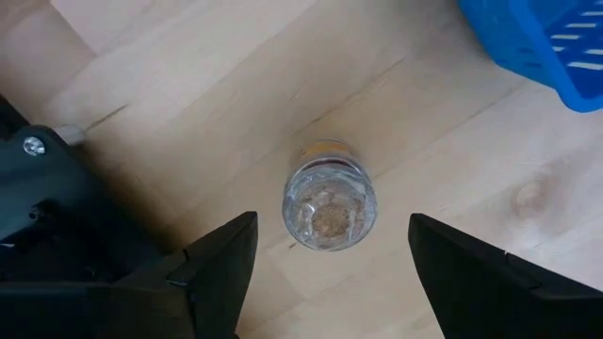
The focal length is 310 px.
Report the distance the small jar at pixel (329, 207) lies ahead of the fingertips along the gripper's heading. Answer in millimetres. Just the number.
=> 11
